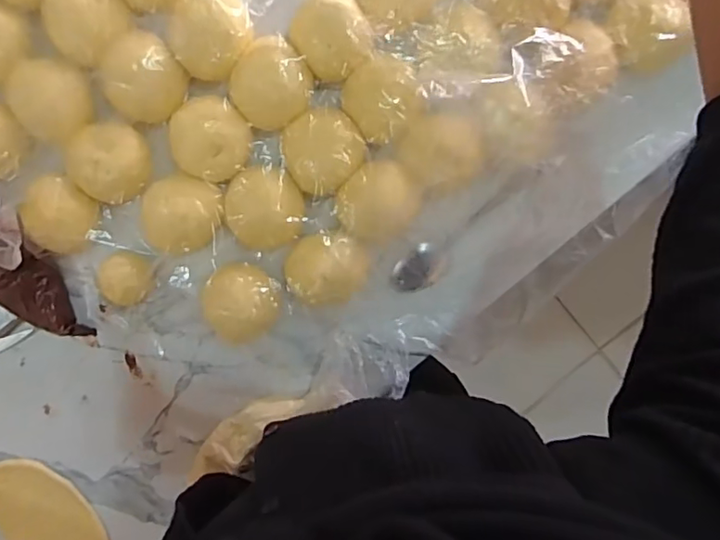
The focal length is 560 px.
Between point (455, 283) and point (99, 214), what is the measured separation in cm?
33.2

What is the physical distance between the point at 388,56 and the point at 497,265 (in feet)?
0.706

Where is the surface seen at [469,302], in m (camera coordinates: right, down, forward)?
(0.104, 0.031, 0.546)

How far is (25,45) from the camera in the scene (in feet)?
1.522

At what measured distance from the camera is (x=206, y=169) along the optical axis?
48.1cm

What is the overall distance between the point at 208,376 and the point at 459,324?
250 millimetres

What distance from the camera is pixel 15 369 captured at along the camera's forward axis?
0.527 meters

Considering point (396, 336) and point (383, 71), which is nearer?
point (383, 71)

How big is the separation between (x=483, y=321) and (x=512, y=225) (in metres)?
0.097

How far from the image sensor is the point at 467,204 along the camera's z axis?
51.0 cm

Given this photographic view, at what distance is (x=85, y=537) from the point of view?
21.56 inches

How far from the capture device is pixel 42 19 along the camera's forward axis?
1.520 ft

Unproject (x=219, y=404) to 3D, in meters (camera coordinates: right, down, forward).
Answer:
(-0.138, 0.132, 0.546)

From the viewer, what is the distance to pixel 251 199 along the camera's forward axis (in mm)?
481

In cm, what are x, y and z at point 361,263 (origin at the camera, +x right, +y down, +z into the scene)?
(0.1, -0.5, 50.3)

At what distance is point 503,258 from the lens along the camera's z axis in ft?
1.764

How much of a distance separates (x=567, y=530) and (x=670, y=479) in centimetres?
5.0

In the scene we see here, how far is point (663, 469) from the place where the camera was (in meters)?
0.214

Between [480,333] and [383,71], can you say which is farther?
[480,333]

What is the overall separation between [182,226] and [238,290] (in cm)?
7.4

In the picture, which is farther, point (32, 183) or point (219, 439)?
point (219, 439)
